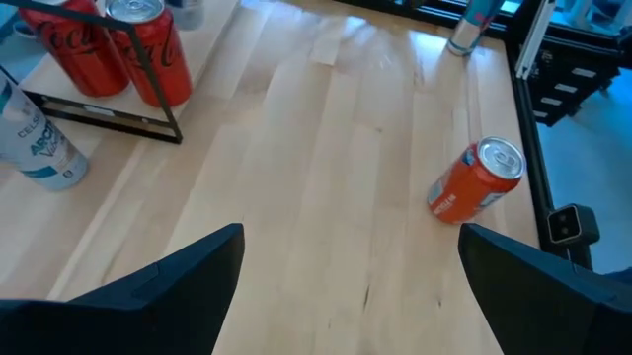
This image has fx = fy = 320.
forward distance from fingertips along the approach axis to the red Coca-Cola can at (154, 21) (metres)	0.248
tool-frame planar end effector move to the red Coca-Cola can at (154, 21) (metres)	left: 0.172 / up: 0.097
